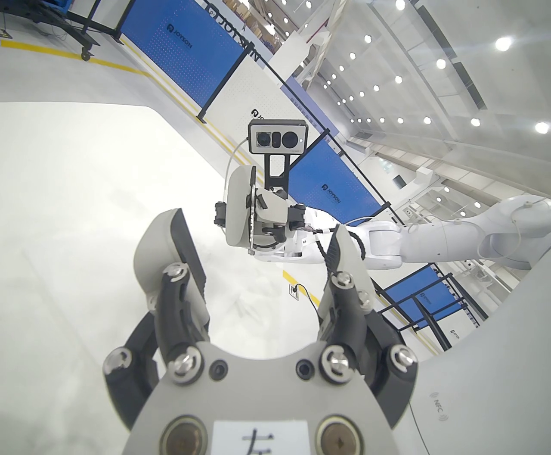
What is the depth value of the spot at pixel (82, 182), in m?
Depth: 0.284 m.

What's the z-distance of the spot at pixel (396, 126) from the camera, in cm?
I'd estimate 651.0 cm.

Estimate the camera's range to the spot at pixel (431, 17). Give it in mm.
Around 3351 mm.

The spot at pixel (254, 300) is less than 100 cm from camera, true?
yep

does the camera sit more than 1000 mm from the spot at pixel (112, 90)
yep

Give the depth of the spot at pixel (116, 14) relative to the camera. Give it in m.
The spot at pixel (116, 14) sits about 2.202 m away.

